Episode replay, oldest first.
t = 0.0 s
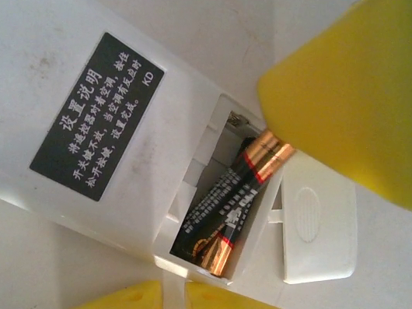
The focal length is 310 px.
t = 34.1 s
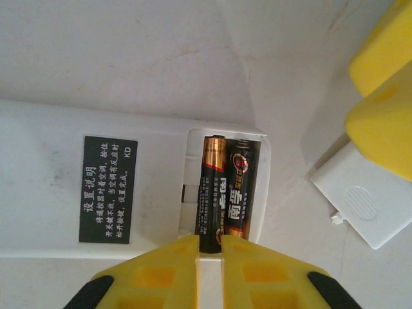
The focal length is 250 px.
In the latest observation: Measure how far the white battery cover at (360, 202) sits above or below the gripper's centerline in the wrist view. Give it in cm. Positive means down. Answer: -0.4
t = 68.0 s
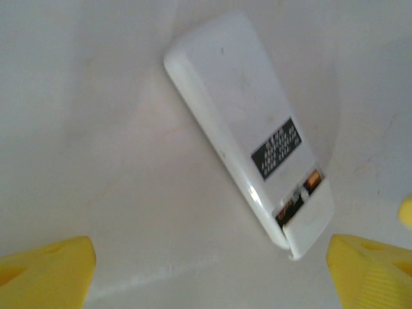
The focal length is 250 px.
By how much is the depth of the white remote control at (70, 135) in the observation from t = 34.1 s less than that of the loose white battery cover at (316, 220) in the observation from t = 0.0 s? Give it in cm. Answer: 2.6
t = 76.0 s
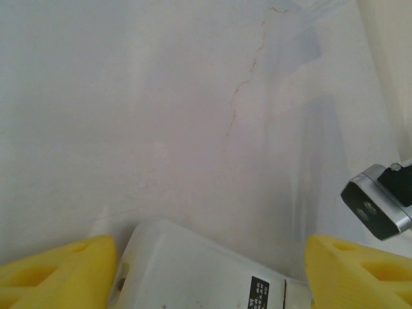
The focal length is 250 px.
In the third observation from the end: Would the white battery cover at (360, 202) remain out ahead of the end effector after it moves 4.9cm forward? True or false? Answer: False.
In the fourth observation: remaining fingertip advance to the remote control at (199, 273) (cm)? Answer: 0.5
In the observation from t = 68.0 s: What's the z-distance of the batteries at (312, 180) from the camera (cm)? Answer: 15.6
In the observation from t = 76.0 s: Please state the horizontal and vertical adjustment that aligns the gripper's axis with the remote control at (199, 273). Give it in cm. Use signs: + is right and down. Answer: [-0.5, 2.0]
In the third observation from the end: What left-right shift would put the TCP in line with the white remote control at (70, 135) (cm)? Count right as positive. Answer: -4.7
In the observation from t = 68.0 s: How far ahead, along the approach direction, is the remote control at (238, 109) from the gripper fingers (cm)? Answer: 5.3
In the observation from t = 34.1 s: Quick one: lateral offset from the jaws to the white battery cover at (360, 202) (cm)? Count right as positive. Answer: 6.7
